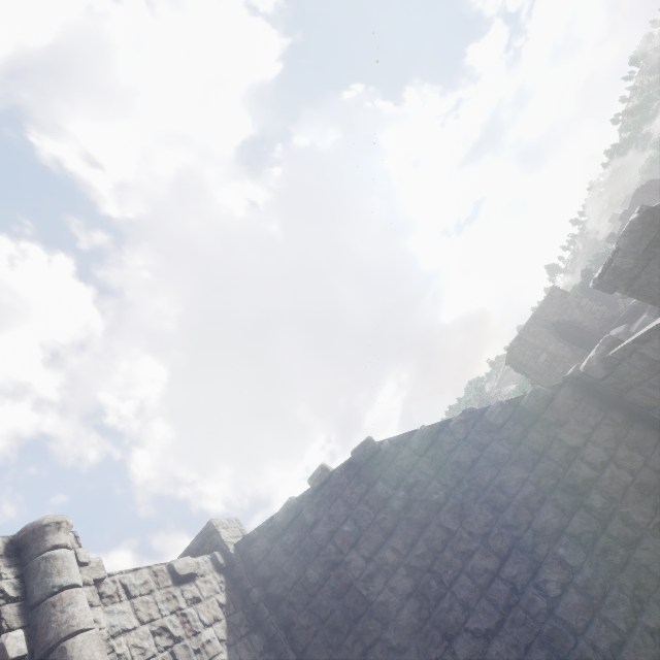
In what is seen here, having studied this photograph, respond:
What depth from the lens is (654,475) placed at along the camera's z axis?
257 inches

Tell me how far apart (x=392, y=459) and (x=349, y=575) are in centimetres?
265

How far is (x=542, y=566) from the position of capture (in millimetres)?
6367

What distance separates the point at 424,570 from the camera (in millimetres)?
6918

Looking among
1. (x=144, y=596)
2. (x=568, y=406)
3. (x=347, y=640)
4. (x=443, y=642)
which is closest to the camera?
(x=144, y=596)

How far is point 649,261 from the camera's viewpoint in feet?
13.0

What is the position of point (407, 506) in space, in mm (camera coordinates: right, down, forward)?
(1785, 4055, 7566)

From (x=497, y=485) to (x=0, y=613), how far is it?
325 inches

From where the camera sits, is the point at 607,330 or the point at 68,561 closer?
the point at 68,561

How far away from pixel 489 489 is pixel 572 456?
1.89 meters

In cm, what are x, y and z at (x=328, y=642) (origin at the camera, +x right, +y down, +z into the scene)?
(-3, 653, 688)

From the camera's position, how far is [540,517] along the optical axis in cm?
673

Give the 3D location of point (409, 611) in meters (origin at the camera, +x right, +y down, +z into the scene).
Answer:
(1.62, 5.69, 6.69)

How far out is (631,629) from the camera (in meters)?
5.64

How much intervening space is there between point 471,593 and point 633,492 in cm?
375

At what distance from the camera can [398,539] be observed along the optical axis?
288 inches

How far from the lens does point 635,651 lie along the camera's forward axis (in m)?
5.52

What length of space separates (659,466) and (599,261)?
267 ft

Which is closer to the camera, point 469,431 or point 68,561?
point 68,561

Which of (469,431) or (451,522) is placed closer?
(451,522)

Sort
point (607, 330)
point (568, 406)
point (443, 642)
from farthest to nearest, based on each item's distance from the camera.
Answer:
point (607, 330)
point (568, 406)
point (443, 642)

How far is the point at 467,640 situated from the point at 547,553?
2.23m

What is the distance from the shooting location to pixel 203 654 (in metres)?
5.70
